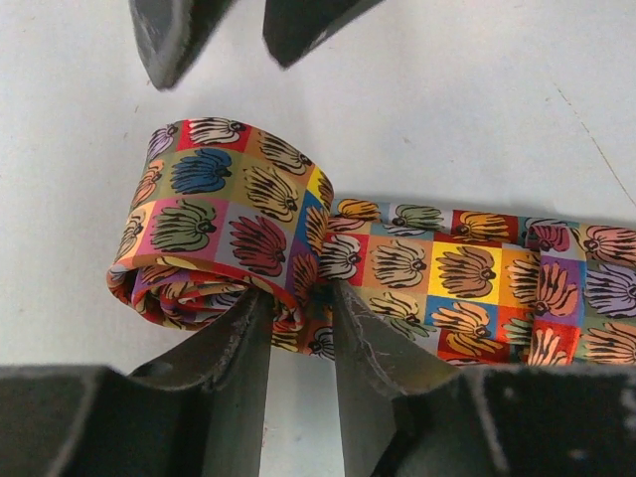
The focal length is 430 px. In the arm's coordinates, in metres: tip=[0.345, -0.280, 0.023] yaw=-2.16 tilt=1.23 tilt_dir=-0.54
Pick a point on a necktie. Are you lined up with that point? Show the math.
Necktie: at (503, 288)
Where the gripper would land if lowered straight down: (299, 290)
Error right in the image ≈ 0.070 m
Error up in the image ≈ -0.002 m
Image right, in the arm's axes = (cos(yaw), sin(yaw)) = (cos(-2.16), sin(-2.16)) = (-0.556, -0.831)
Image up, in the arm's axes = (-sin(yaw), cos(yaw)) = (0.831, -0.556)
Move = error right × image right + error up × image up = 0.070 × (-0.556, -0.831) + (-0.002) × (0.831, -0.556) = (-0.041, -0.057) m
Target = tip + move = (0.345, -0.280) + (-0.041, -0.057) = (0.304, -0.337) m
Length of the move = √((-0.041)² + (-0.057)²) = 0.070 m
Lined up (within 0.02 m)? 0.070 ≥ 0.02, so no
